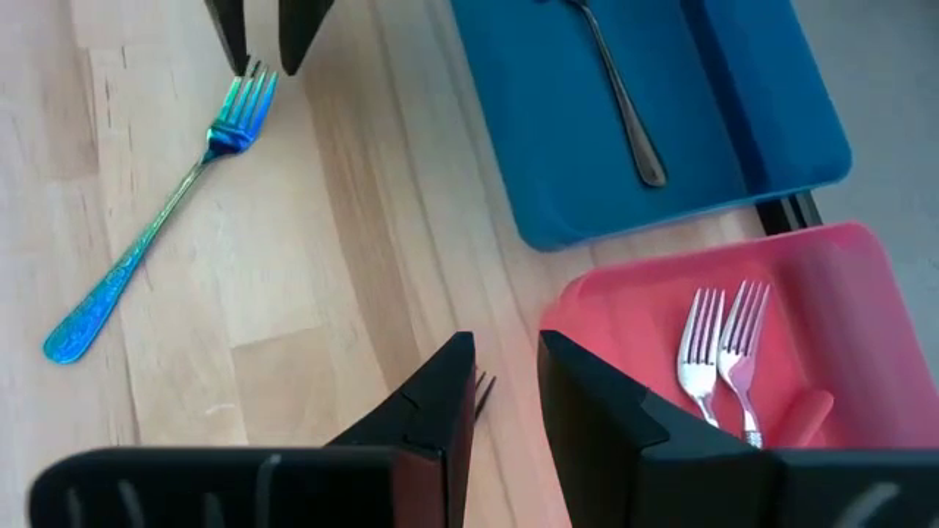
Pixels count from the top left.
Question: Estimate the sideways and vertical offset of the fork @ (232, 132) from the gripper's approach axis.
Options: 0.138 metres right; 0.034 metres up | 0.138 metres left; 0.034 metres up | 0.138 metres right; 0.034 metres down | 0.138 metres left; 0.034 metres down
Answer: 0.138 metres left; 0.034 metres up

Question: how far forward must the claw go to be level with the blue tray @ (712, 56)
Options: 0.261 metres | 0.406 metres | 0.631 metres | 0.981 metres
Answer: 0.261 metres

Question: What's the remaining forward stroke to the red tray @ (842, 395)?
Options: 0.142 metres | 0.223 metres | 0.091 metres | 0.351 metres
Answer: 0.142 metres

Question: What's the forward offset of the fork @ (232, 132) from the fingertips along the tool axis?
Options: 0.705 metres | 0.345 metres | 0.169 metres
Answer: 0.169 metres

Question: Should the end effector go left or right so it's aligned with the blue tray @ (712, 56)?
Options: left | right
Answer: right

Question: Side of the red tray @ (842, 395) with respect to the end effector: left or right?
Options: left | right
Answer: right

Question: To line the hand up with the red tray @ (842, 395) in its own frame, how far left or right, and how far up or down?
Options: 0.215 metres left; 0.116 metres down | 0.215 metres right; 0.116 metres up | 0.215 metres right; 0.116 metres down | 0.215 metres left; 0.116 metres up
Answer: 0.215 metres right; 0.116 metres down

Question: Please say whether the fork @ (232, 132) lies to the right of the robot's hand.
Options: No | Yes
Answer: No

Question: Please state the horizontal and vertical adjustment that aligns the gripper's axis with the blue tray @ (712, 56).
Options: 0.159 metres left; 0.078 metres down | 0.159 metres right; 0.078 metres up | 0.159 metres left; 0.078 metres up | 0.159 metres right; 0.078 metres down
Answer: 0.159 metres right; 0.078 metres up

